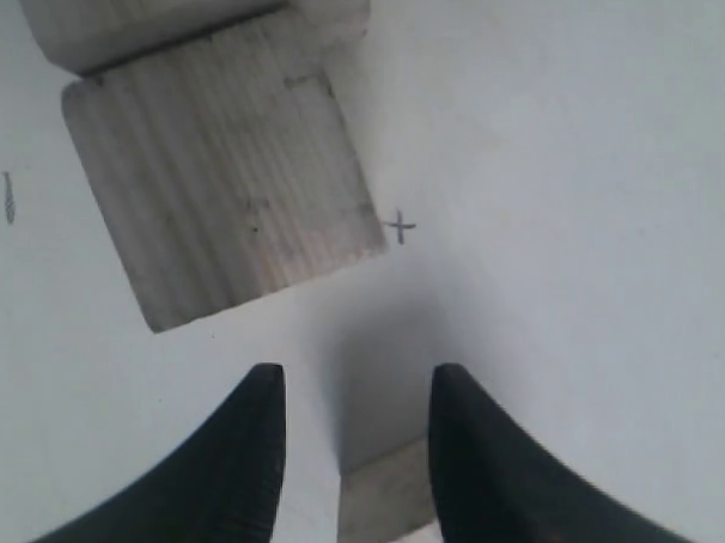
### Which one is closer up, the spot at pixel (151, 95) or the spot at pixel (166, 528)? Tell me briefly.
I'd say the spot at pixel (166, 528).

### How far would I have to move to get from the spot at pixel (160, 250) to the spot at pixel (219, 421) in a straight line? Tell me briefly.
It comes to 3.1 centimetres.

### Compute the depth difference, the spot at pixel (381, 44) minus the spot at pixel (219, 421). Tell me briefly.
Just about 5.8 centimetres.

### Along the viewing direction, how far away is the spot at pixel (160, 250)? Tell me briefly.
Looks like 10.1 centimetres.

